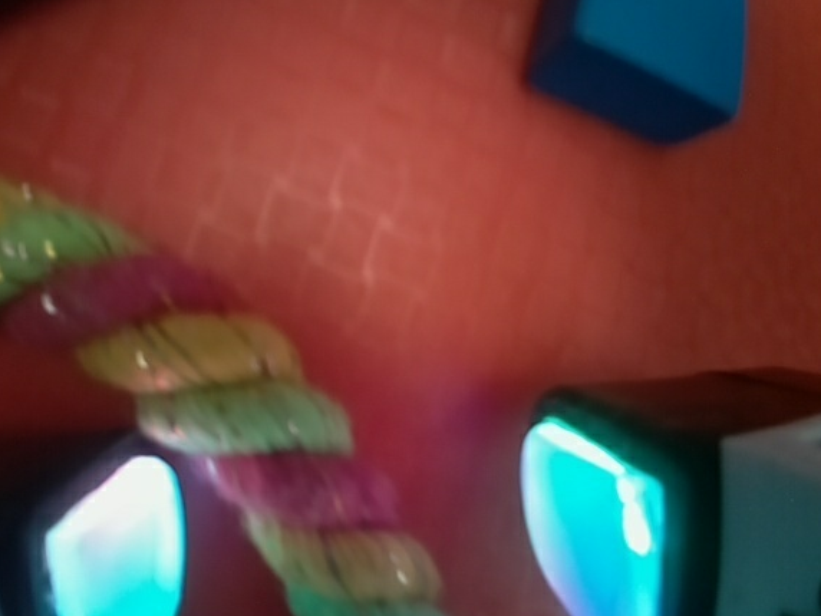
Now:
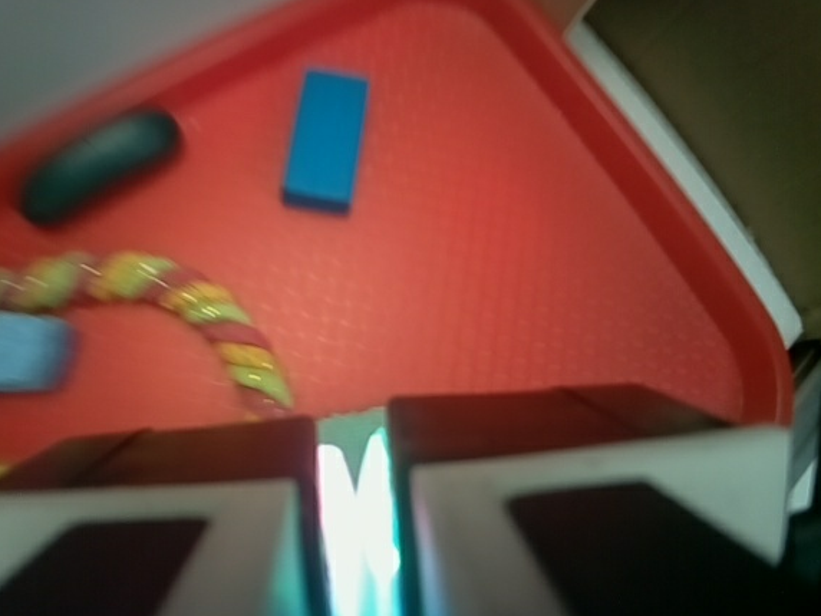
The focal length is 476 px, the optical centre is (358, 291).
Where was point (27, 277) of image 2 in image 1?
out of view
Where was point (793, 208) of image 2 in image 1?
out of view
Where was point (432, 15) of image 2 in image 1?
out of view
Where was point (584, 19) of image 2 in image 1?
out of view
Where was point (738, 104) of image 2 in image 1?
out of view
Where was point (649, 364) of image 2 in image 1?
out of view
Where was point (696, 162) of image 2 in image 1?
out of view
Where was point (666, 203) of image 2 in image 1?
out of view
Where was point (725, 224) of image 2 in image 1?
out of view
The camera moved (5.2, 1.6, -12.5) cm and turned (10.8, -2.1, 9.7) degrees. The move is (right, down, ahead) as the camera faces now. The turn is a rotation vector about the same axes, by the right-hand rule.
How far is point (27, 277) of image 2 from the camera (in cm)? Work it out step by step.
Match in image 1: out of view, so can't triangulate
Depth ~ 18.6 cm
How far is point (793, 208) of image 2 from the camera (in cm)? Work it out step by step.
Match in image 1: out of view, so can't triangulate
Depth ~ 22.7 cm
